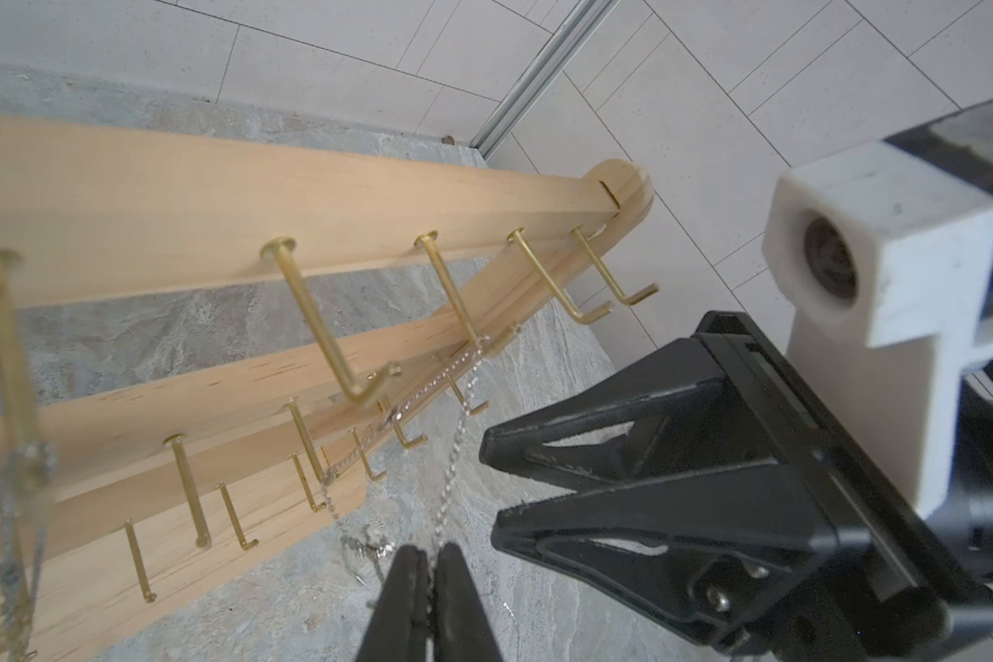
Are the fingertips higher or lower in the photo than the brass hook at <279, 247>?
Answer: lower
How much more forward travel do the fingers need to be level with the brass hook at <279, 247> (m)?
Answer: ~0.017 m
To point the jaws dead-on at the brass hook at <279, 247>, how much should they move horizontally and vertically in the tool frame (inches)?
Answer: 1.1 in to the left, 2.2 in up
